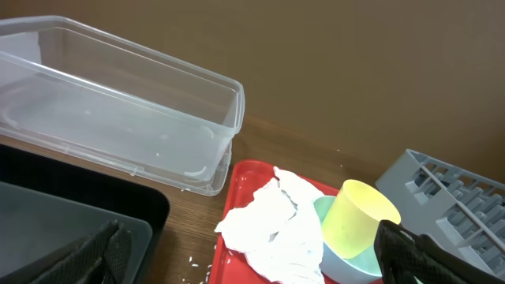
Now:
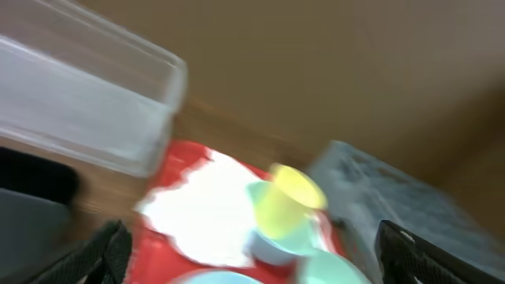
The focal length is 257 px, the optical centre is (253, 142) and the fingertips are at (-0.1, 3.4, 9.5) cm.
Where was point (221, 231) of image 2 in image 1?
[290, 249]
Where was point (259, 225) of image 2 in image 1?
[327, 242]
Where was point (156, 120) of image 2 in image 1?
[222, 142]
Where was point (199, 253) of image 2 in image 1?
[269, 271]
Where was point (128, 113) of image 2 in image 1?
[197, 137]
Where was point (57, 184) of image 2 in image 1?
[147, 204]
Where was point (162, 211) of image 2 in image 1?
[233, 228]
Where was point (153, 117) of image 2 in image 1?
[219, 139]
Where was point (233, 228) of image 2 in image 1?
[301, 246]
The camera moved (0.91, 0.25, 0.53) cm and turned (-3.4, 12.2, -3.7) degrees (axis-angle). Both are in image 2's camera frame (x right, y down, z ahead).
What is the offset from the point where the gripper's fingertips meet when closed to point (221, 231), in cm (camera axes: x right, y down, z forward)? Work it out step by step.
Same point in image 1: (290, 249)
Lens distortion: small
Without the rotation = (290, 249) rotated by (3.4, -12.2, 3.7) degrees = (229, 231)
Disparity in x = 229 − 221 = 8 px, too small to triangulate
Estimated depth ≈ 30.6 cm
Right of the camera = (x − centre x) × depth / focal length = (221 − 253) × 30.6 / 257 = -3.8 cm
Down from the camera = (y − centre y) × depth / focal length = (231 − 142) × 30.6 / 257 = 10.6 cm
From the fingertips = (right, down, depth) − fingertips = (-3.8, 10.6, 30.6) − (-0.1, 3.4, 9.5) = (-3.7, 7.2, 21.1) cm
Would closing now pinch that exact spot? no
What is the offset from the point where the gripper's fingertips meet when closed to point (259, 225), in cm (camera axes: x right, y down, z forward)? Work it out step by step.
Same point in image 1: (327, 242)
Lens distortion: small
Without the rotation = (327, 242) rotated by (3.4, -12.2, 3.7) degrees = (264, 224)
Disparity in x = 264 − 259 = 5 px, too small to triangulate
Estimated depth ≈ 34.7 cm
Right of the camera = (x − centre x) × depth / focal length = (259 − 253) × 34.7 / 257 = 0.8 cm
Down from the camera = (y − centre y) × depth / focal length = (225 − 142) × 34.7 / 257 = 11.2 cm
From the fingertips = (right, down, depth) − fingertips = (0.8, 11.2, 34.7) − (-0.1, 3.4, 9.5) = (0.9, 7.8, 25.2) cm
Would closing now pinch that exact spot? no
